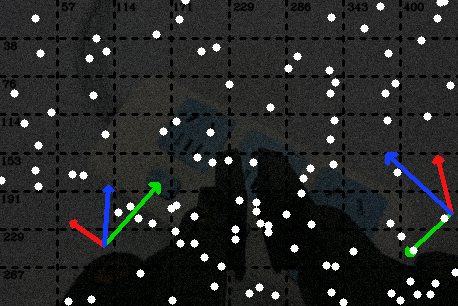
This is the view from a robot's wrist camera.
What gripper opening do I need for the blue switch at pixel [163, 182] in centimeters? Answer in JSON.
{"value_cm": 1.2}
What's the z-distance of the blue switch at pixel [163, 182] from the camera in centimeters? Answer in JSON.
{"value_cm": 14.6}
